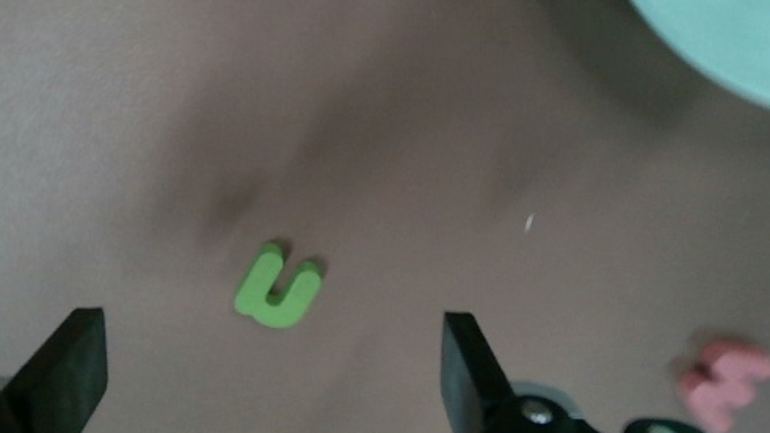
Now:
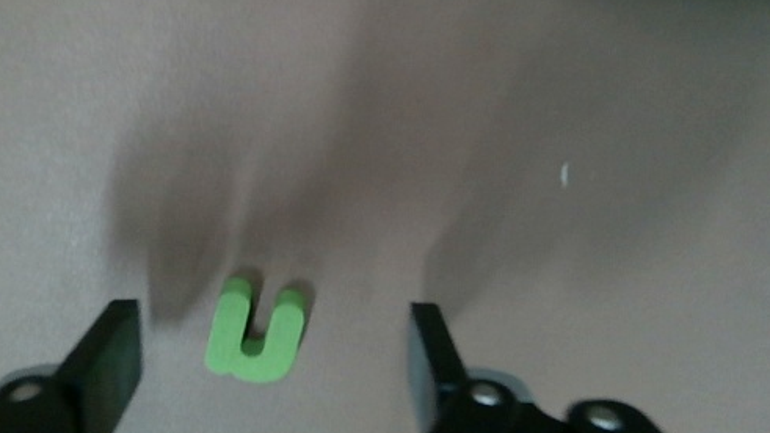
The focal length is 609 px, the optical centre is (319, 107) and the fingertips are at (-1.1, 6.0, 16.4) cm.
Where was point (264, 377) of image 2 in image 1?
[278, 323]
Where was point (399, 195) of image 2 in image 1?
[407, 207]
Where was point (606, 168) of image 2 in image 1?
[558, 226]
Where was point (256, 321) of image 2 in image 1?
[278, 279]
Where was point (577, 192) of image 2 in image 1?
[537, 239]
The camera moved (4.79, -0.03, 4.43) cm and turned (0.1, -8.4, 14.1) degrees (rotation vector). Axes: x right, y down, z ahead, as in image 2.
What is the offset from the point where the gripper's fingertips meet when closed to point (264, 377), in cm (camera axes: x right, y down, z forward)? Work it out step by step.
Same point in image 1: (278, 323)
Lens distortion: small
Corrected for the turn = (278, 323) rotated by (-0.1, 8.4, -14.1) degrees = (421, 318)
Shift in x = 421 - 264 = 157 px
Pixels from centre = 421 - 319 = 102 px
Depth = (focal length * move right - pixels from centre * move ahead) / shift = (609 * 4.79 - 102 * 4.43) / 157 = (2917.11 - 451.86) / 157 = 2465.25 / 157 = 15.7 cm
Right of the camera = (x - centre x) * depth / focal length = (264 - 319) * 15.7 / 609 = -1.4 cm
Down from the camera = (y - centre y) * depth / focal length = (377 - 107) * 15.7 / 609 = 7.0 cm
From the fingertips = (right, down, depth) - fingertips = (-1.4, 7.0, 15.7) - (-1.1, 6.0, 16.4) = (-0.3, 1.0, -0.7) cm
Between the fingers? yes
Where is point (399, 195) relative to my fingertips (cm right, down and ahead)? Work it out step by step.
Same point in image 1: (407, 207)
Lens distortion: small
Corrected for the turn = (407, 207) rotated by (-0.1, 8.4, -14.1) degrees = (523, 175)
Shift in x = 523 - 399 = 124 px
Pixels from centre = 523 - 319 = 204 px
Depth = (focal length * move right - pixels from centre * move ahead) / shift = (609 * 4.79 - 204 * 4.43) / 124 = (2917.11 - 903.72) / 124 = 2013.39 / 124 = 16.2 cm
Right of the camera = (x - centre x) * depth / focal length = (399 - 319) * 16.2 / 609 = 2.1 cm
Down from the camera = (y - centre y) * depth / focal length = (195 - 107) * 16.2 / 609 = 2.3 cm
From the fingertips = (right, down, depth) - fingertips = (2.1, 2.3, 16.2) - (-1.1, 6.0, 16.4) = (3.2, -3.7, -0.2) cm
Between the fingers? no
